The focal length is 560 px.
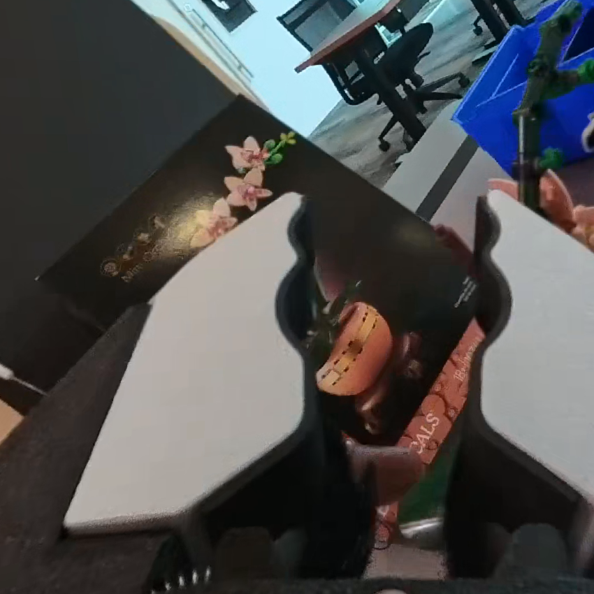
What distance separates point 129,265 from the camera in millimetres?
377

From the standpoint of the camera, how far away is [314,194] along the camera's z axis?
399 mm

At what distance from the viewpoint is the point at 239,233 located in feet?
0.373

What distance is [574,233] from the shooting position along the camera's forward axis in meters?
0.164

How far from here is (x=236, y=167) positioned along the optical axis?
40.2 centimetres

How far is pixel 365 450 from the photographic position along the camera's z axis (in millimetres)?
272

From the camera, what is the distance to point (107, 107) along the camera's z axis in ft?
1.506

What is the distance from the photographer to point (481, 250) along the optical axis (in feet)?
0.367

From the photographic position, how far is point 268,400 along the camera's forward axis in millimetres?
80
